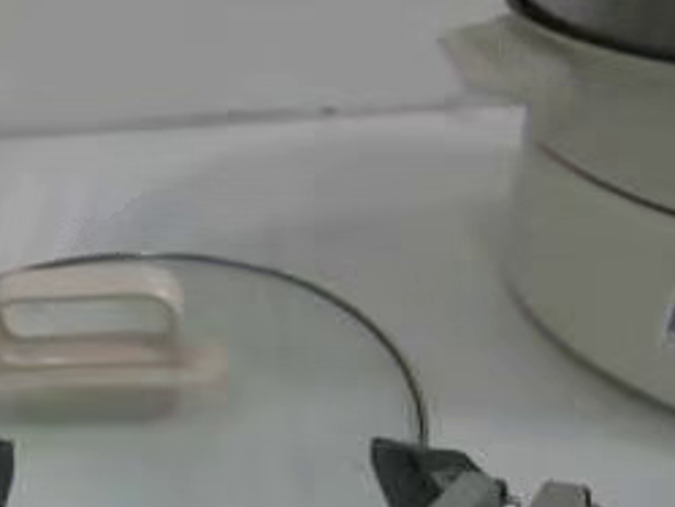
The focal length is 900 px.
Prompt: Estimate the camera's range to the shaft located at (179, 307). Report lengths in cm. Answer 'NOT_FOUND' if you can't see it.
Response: NOT_FOUND

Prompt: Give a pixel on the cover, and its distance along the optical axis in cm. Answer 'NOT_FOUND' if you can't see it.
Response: (88, 391), 40.3 centimeters

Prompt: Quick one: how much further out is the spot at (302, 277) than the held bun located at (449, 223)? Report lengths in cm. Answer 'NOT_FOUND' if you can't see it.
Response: NOT_FOUND

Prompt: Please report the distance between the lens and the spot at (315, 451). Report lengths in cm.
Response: 37.4

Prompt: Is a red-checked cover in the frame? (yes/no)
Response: No

